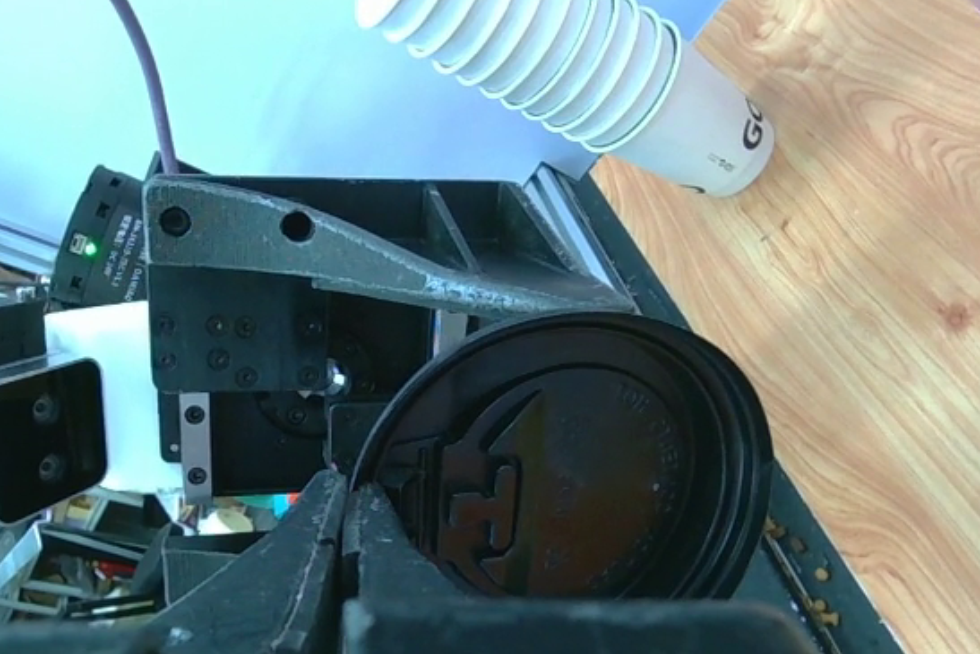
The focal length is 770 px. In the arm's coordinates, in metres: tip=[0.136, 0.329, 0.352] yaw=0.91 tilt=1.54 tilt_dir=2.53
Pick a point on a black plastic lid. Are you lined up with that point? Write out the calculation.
Black plastic lid: pixel (568, 452)
Where the gripper would land if lowered vertically: (504, 536)
Error right in the image ≈ 0.018 m
Error up in the image ≈ 0.014 m
Image right, in the arm's axes = (cos(yaw), sin(yaw)) = (cos(0.91), sin(0.91)) = (0.614, 0.790)
Image up, in the arm's axes = (-sin(yaw), cos(yaw)) = (-0.790, 0.614)
Move = error right × image right + error up × image up = 0.018 × (0.614, 0.790) + 0.014 × (-0.790, 0.614) = (0.000, 0.023) m
New position = tip + move = (0.136, 0.329) + (0.000, 0.023) = (0.136, 0.352) m
Length of the move = √(0.000² + 0.023²) = 0.023 m
Lined up (within 0.02 m)? 0.023 ≥ 0.02, so no
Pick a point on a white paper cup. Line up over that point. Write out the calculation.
White paper cup: pixel (706, 140)
Where the gripper would land if lowered vertically: (504, 536)
Error right in the image ≈ -0.026 m, ignoring height (the point only appears right of the landing spot because of the viewpoint)
Error up in the image ≈ 0.347 m
Image right, in the arm's axes = (cos(yaw), sin(yaw)) = (cos(0.91), sin(0.91)) = (0.614, 0.790)
Image up, in the arm's axes = (-sin(yaw), cos(yaw)) = (-0.790, 0.614)
Move = error right × image right + error up × image up = -0.026 × (0.614, 0.790) + 0.347 × (-0.790, 0.614) = (-0.290, 0.193) m
New position = tip + move = (0.136, 0.329) + (-0.290, 0.193) = (-0.154, 0.522) m
Length of the move = √((-0.290)² + 0.193²) = 0.348 m
Lined up before moving (within 0.02 m)? 0.348 ≥ 0.02, so no
